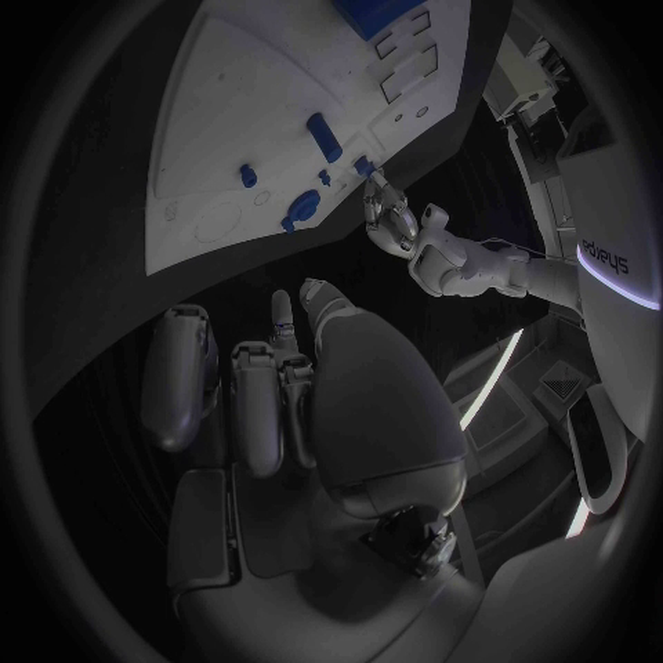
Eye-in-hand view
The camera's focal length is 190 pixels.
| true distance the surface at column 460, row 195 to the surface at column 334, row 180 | 1214 millimeters |
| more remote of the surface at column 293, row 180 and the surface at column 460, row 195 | The surface at column 460, row 195 |
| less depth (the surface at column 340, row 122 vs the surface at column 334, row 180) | The surface at column 340, row 122 |
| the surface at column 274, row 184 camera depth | 201 millimeters |
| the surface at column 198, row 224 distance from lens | 165 millimeters |
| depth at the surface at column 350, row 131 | 185 millimeters |
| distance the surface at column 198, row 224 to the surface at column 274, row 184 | 101 millimeters |
